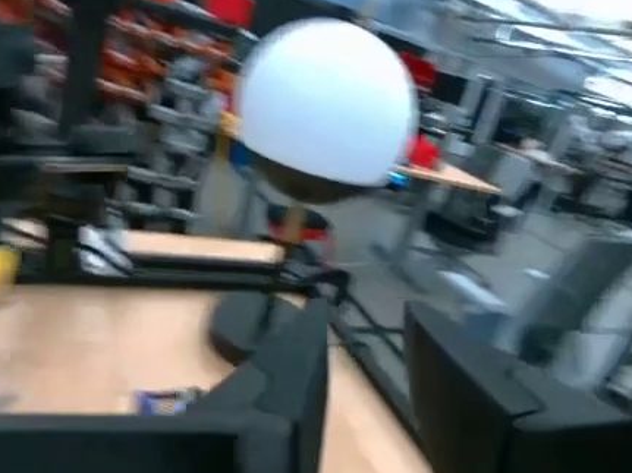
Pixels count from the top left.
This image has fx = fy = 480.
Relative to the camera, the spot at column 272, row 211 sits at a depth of two hundred fifty-seven centimetres.
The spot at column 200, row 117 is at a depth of two hundred fourteen centimetres.
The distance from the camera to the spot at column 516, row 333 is one hundred forty-nine centimetres.
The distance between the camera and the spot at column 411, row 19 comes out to five hundred six centimetres.
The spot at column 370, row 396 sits fifty-eight centimetres from the camera.
